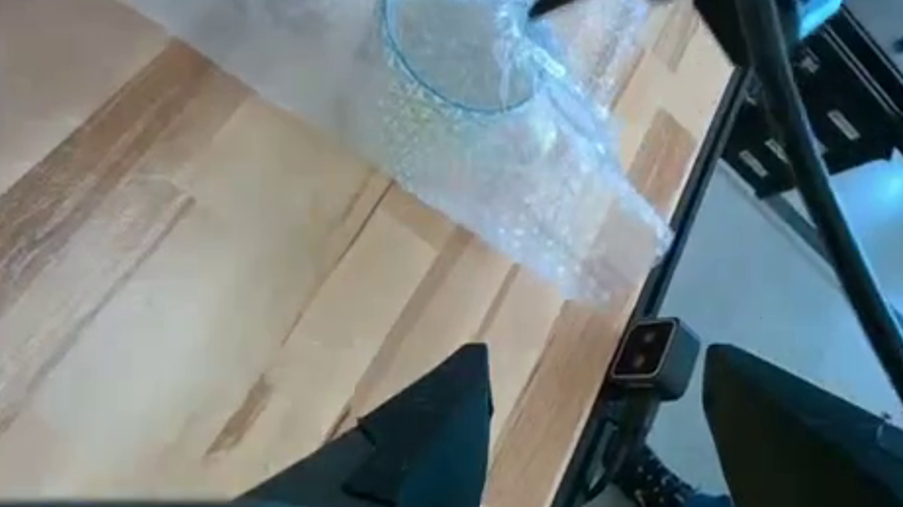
Lining my fingers up with the bubble wrap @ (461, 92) takes a sideways move of 7 cm left.
The bubble wrap lies ahead of the gripper tips, along the gripper axis, by 33 cm.
To face the bubble wrap head-on, the arm should shift in its camera frame up.
